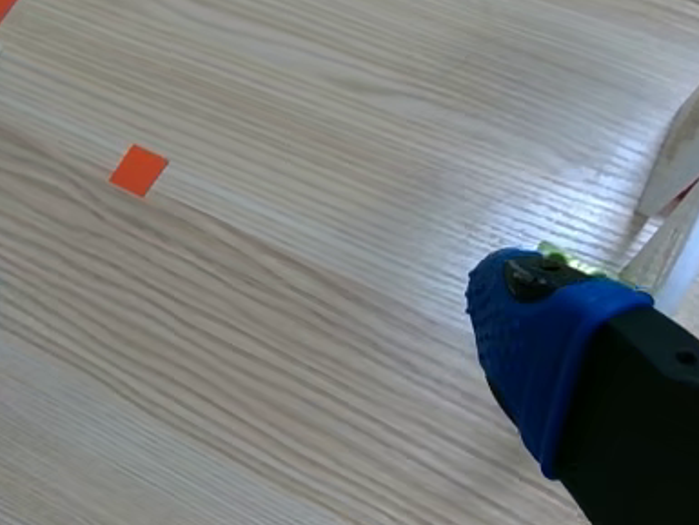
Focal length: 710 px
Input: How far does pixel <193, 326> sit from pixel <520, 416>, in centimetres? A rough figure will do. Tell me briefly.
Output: The estimated distance from pixel <193, 326> to pixel <520, 416> is 19 cm.
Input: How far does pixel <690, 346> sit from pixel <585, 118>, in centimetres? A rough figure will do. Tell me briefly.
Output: The estimated distance from pixel <690, 346> to pixel <585, 118> is 24 cm.
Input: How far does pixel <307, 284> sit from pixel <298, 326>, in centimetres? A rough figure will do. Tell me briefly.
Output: The estimated distance from pixel <307, 284> to pixel <298, 326> is 2 cm.
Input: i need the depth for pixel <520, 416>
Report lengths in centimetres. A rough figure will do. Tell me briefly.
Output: Measured from the camera, pixel <520, 416> is 11 cm away.
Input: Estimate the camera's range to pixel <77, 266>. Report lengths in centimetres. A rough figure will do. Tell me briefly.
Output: In this image, the depth of pixel <77, 266> is roughly 29 cm.
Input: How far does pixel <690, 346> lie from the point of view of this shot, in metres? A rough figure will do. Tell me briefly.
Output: The depth of pixel <690, 346> is 0.09 m.
